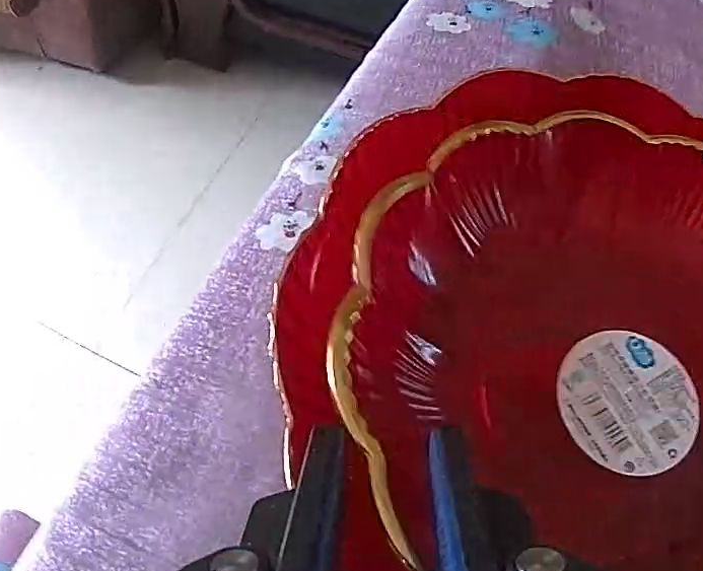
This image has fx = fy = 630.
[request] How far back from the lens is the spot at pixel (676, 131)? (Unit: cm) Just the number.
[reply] 18.2
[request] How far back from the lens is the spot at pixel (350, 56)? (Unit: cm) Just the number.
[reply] 118.6
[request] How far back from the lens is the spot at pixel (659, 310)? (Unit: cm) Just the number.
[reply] 16.6
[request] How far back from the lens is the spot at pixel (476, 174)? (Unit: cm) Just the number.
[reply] 16.9
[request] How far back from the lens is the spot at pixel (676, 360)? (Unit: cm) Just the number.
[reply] 16.0
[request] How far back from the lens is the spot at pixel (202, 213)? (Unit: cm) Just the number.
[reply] 114.9
